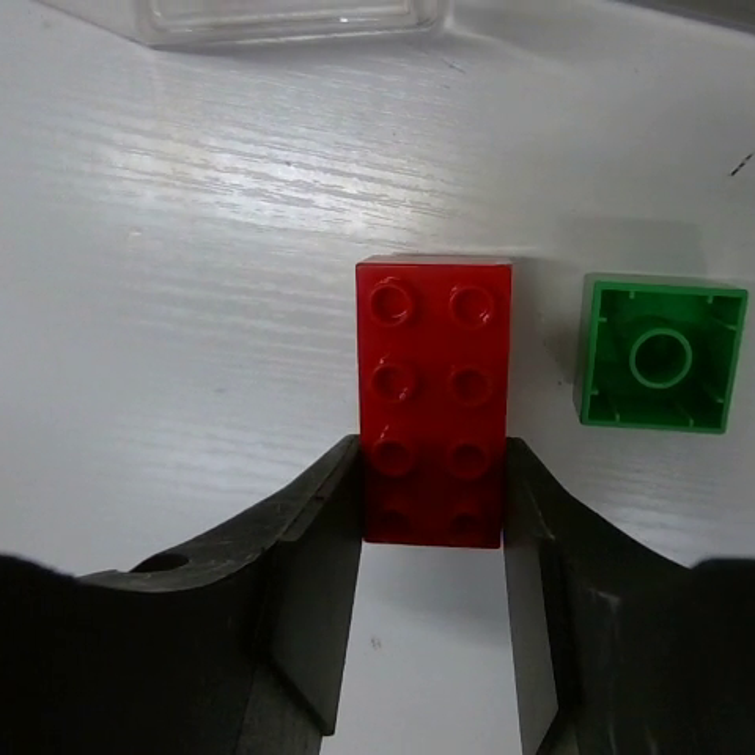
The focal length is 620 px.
Which side of the smaller lime brick seen at (658,337) do I nudge, right or left, so it ends up farther from the middle of the image?
Left
To slide the smaller lime brick seen at (658,337) toward the centre of the photo, which side of it should I push, right or left?
Right
